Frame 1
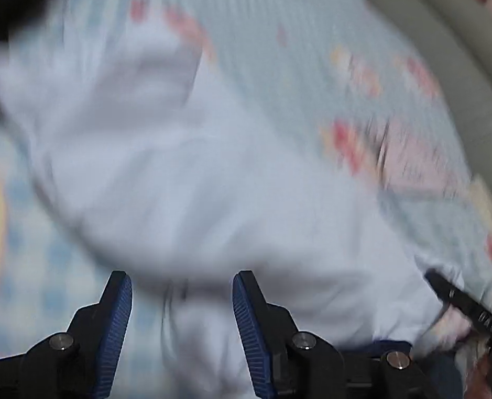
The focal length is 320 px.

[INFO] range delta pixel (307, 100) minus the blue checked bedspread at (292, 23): -14 cm.
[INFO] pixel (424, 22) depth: 94 cm.
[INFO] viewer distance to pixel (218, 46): 40 cm.
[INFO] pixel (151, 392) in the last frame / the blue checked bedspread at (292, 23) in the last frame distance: 70 cm.
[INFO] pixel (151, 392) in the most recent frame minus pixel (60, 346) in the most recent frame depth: 10 cm.
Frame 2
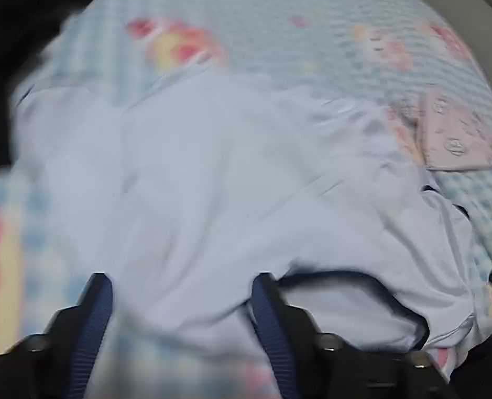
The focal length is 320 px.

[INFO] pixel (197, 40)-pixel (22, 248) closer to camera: Pixel (22, 248).
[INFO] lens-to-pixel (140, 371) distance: 16 cm.
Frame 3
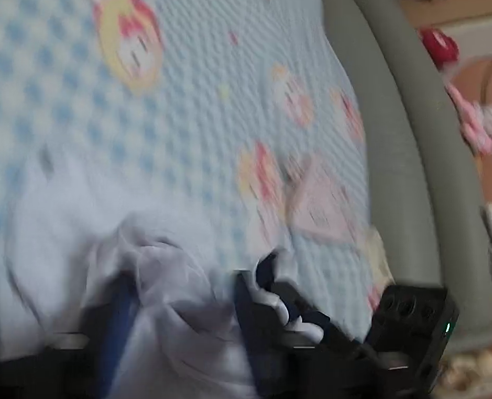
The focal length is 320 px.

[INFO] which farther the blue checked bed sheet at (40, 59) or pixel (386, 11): Pixel (386, 11).
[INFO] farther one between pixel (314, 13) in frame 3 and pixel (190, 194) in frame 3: Pixel (314, 13) in frame 3.
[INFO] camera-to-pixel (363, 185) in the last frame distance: 90 cm.
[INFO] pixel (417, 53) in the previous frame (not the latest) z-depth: 60 cm.
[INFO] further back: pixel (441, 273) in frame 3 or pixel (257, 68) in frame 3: Pixel (441, 273) in frame 3.
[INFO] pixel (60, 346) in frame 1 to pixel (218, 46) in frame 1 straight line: 41 cm.
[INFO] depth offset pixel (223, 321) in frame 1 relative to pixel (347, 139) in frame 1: -32 cm.
